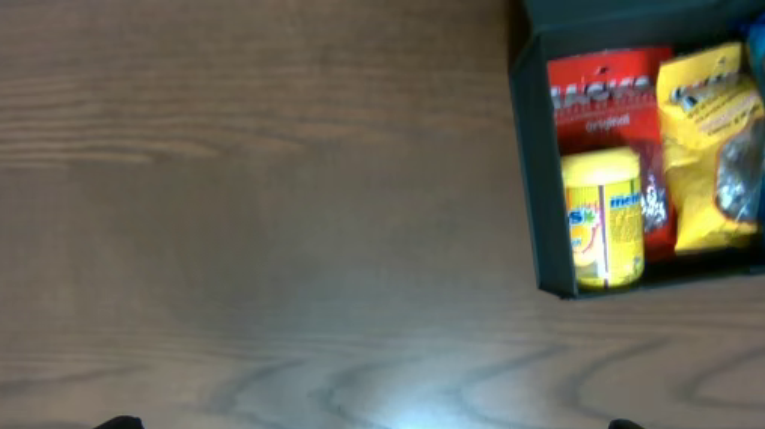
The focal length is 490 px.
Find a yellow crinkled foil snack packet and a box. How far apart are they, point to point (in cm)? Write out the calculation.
Yellow crinkled foil snack packet: at (711, 103), depth ≈ 34.6 cm
Box: at (580, 27), depth ≈ 32.3 cm
Difference across the image ≈ 11.2 cm
Depth difference = 34.6 − 32.3 = 2.3 cm
Total distance = √(difference across the image² + depth difference²) = √(11.2² + 2.3²) = 11.4 cm
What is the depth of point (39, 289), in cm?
43.5
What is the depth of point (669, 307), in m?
0.40
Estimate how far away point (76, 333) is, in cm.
43.5
